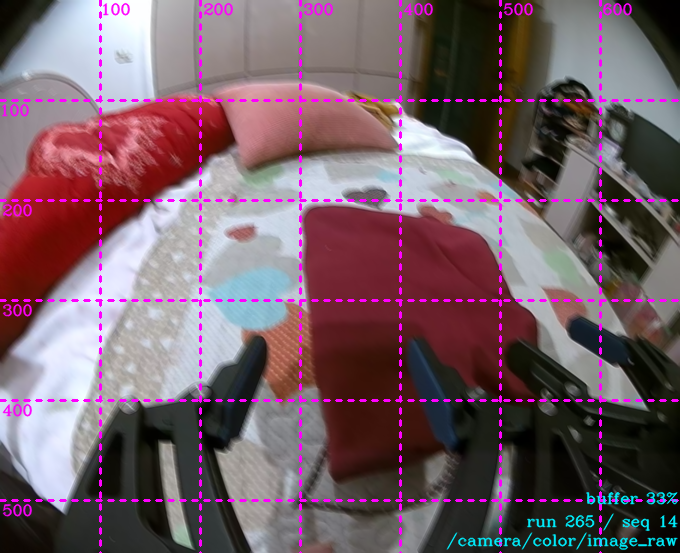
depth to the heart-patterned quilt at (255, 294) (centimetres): 26.0
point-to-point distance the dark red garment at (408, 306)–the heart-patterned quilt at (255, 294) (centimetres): 15.2
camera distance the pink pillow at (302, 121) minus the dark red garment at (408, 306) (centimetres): 25.2
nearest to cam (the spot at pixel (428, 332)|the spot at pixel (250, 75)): spot at pixel (428, 332)
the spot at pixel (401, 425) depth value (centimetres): 14.0
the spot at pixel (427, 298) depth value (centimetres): 20.9
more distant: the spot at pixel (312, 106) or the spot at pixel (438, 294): spot at pixel (312, 106)
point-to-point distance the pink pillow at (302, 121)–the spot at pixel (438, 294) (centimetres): 43.8
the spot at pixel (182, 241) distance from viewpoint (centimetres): 30.9
